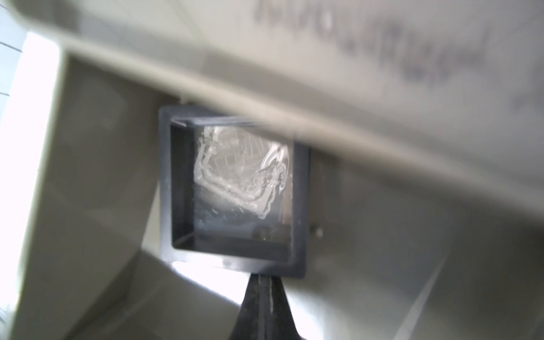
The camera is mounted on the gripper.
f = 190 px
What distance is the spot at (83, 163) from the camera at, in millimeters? about 71 millimeters
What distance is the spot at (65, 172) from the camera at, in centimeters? about 6.7 centimeters
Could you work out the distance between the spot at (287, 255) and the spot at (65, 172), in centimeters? about 8.9 centimeters
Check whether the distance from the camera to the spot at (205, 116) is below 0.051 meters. no
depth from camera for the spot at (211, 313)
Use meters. about 0.111 meters
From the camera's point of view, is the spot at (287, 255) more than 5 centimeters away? yes
